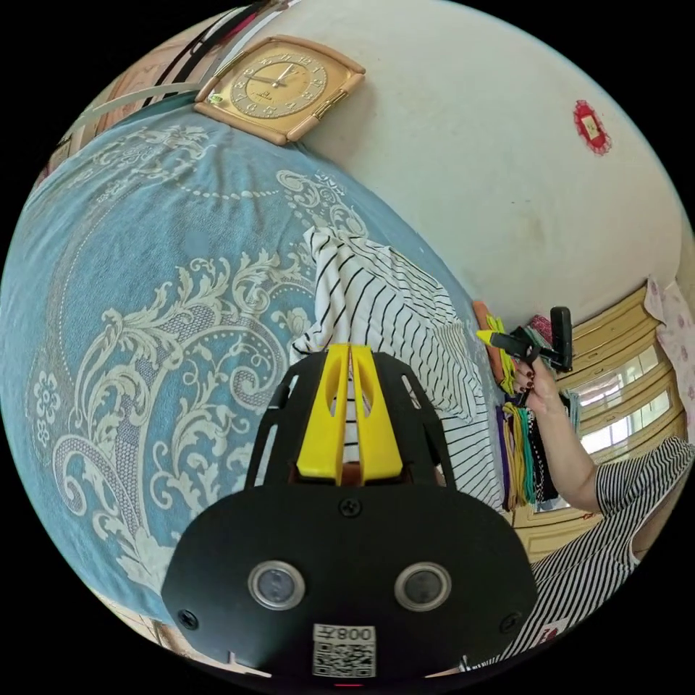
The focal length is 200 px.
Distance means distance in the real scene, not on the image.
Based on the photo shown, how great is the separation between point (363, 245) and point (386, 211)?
0.375 meters

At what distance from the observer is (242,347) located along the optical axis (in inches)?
8.00

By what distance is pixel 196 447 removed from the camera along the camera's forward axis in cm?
13.9

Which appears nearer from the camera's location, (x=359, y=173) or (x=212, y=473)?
(x=212, y=473)

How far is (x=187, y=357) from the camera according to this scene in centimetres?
16.1

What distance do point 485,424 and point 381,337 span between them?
524mm

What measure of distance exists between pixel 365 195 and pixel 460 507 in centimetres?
83.7

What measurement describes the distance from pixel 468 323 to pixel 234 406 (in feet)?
3.226

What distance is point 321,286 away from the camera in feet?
0.953

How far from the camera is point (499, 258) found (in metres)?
0.893

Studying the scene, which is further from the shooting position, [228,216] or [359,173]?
[359,173]

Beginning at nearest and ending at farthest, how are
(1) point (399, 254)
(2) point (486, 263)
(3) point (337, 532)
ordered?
(3) point (337, 532), (1) point (399, 254), (2) point (486, 263)

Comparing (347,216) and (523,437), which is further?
(523,437)

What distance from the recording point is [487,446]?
0.530 m

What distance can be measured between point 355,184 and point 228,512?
33.95 inches

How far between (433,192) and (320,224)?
0.657m

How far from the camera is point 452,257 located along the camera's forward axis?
947 mm

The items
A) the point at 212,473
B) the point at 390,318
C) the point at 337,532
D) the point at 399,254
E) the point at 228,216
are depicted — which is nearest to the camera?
the point at 337,532

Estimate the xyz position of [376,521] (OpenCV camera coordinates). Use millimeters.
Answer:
(7, 45, 43)

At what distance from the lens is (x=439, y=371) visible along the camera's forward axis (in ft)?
1.462

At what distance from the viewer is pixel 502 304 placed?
3.913 ft

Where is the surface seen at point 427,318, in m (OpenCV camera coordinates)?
(0.220, -0.099, 0.545)

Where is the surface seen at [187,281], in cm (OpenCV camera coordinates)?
(-18.6, -8.3, 17.9)
